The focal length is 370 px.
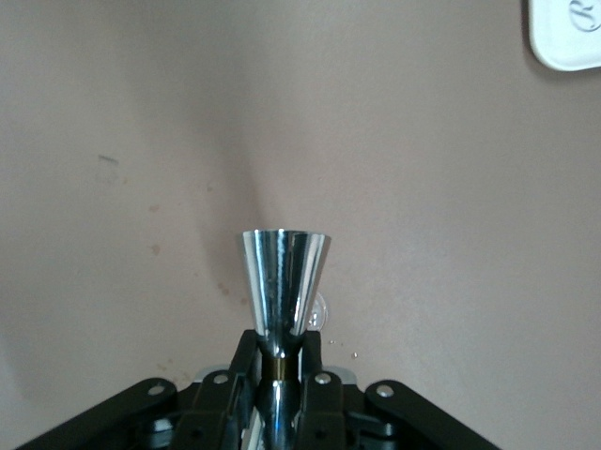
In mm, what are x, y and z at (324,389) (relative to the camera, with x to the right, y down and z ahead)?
(7, 50, 113)

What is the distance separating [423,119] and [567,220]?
16.4 cm

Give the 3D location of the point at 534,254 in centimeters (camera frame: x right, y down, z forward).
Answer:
(21.8, 2.4, 34.0)

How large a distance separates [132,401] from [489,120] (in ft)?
1.10

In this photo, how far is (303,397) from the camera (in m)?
0.11

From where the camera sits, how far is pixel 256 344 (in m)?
0.15

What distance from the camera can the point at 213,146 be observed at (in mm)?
335

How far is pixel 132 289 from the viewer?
368 millimetres

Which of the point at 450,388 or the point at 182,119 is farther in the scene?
the point at 450,388

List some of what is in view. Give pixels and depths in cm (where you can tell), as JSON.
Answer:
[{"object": "small shiny metal cup", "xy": [283, 281], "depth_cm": 13.6}, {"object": "glass", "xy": [321, 313]}]

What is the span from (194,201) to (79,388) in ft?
0.83

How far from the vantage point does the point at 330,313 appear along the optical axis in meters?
0.36

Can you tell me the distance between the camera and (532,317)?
13.89 inches

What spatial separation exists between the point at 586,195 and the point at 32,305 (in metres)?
0.55

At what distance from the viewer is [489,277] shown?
347mm

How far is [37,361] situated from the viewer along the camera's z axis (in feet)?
1.28

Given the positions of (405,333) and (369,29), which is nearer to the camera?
(369,29)
